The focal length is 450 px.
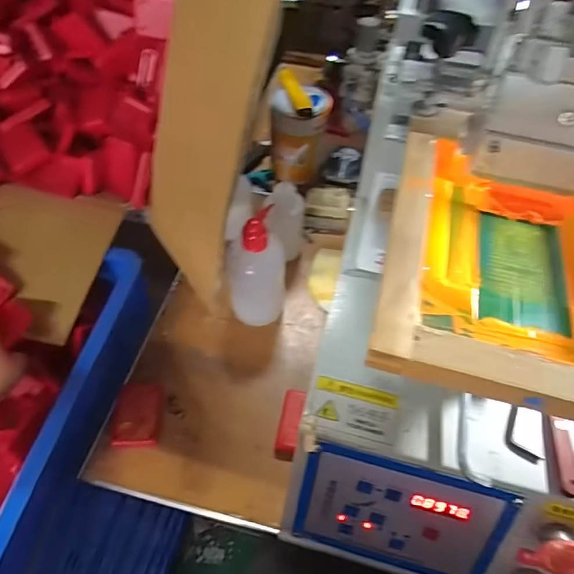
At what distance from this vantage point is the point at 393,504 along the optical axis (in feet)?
1.380

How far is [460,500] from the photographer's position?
40.0 centimetres

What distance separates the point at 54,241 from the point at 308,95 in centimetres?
46.6

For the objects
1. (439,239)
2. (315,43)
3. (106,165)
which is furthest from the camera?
(315,43)

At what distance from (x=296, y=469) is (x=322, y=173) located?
1.877ft

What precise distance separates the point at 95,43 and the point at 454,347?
74.7cm

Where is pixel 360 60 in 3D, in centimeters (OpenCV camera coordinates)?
(9.9, -30.4, 60.1)

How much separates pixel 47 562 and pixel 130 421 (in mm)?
178

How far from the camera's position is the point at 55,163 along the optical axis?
0.656 metres

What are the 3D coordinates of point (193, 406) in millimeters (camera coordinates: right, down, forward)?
(-124, 158, 594)

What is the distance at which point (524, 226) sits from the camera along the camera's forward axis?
377 millimetres

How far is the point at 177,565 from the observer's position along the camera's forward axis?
3.477 feet

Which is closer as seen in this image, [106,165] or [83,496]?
[83,496]

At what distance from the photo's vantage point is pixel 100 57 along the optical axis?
673 mm

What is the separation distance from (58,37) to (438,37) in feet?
1.993

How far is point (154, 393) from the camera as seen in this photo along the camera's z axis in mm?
594

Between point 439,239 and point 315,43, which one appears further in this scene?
point 315,43

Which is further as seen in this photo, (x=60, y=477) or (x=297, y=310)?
(x=297, y=310)

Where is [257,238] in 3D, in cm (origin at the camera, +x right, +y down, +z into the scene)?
(-3.7, -6.0, 55.5)

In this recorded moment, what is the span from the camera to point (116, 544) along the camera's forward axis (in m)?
0.679

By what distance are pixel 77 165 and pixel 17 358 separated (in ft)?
0.975

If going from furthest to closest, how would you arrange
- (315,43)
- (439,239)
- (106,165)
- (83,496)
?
(315,43) → (106,165) → (83,496) → (439,239)

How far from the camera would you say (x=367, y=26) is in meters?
0.579
